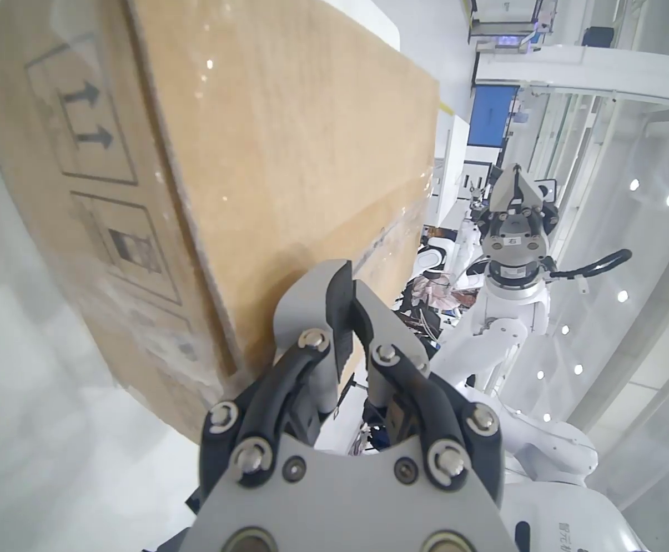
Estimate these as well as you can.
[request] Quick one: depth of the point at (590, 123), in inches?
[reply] 175.0 in, roughly.
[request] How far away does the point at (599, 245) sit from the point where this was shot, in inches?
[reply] 182.7 in, roughly.
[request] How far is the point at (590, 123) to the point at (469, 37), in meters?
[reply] Looks like 2.833 m.
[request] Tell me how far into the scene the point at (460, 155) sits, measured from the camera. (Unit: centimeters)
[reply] Estimated at 172.6 cm.
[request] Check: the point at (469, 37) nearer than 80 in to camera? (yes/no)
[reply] no
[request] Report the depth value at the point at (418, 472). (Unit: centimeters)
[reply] It's 5.4 cm away.
